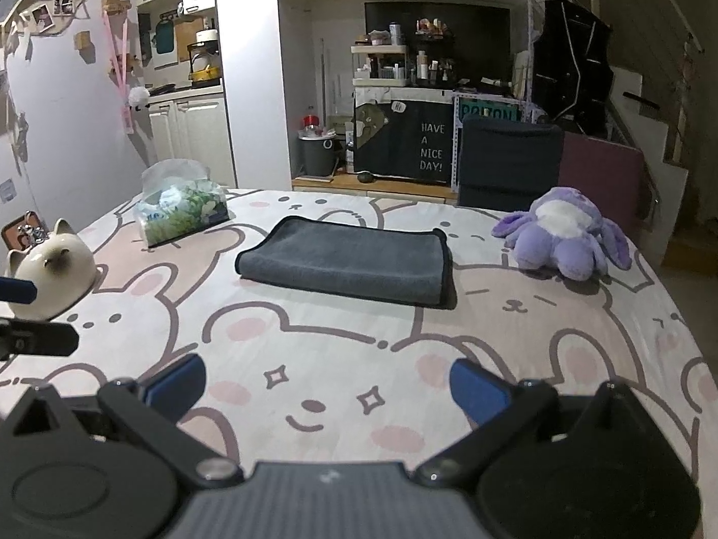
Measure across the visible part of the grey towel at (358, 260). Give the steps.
Actual span ≈ 31.0 cm
Edges: (245, 251), (451, 269)
Span in the image = √((451 − 245)² + (269 − 251)²) = 207 px
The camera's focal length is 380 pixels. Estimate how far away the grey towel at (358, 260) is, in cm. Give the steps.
Depth = focal length × actual span / span in the image = 380 × 31.0 / 207 = 56.9 cm
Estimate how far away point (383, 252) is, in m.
0.579
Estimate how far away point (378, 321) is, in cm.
46.0
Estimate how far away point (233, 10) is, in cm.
191.4
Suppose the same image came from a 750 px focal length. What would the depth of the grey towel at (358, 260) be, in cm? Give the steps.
Depth = focal length × actual span / span in the image = 750 × 31.0 / 207 = 112.3 cm
